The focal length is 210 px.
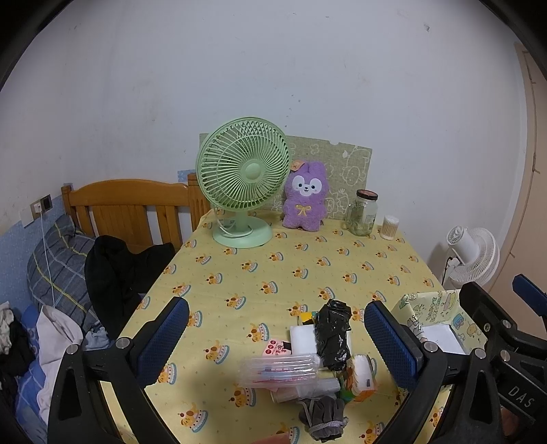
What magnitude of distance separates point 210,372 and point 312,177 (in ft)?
1.900

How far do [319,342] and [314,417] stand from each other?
0.356 feet

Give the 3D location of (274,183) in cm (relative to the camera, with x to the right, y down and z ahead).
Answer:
(-0.3, -12.6, 46.5)

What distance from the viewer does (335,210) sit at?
73.9cm

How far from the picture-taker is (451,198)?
0.665 metres

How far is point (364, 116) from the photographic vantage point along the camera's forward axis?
57.0 centimetres

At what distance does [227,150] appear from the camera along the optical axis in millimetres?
382

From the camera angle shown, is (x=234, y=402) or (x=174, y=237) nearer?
(x=234, y=402)

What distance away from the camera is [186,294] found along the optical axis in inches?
14.92

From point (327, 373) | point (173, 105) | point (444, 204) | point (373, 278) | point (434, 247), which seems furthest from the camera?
point (434, 247)

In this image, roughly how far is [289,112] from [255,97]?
0.396 ft

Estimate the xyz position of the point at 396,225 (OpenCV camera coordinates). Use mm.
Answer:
(403, -44, 619)

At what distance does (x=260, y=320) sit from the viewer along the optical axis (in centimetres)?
34.5

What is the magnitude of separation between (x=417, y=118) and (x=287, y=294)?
0.748 metres

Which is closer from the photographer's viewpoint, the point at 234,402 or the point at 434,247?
the point at 234,402

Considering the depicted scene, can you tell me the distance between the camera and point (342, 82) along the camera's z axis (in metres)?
0.520

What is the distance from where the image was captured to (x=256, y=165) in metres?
0.411

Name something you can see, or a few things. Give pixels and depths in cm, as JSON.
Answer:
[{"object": "yellow bow", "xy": [304, 209], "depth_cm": 62.7}, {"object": "orange wooden slatted headboard", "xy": [130, 209], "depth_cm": 74.7}, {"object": "black garment", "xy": [119, 270], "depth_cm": 63.5}, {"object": "green cartoon-print board", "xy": [345, 170], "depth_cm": 66.8}, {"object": "dark lid", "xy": [367, 195], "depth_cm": 59.1}]
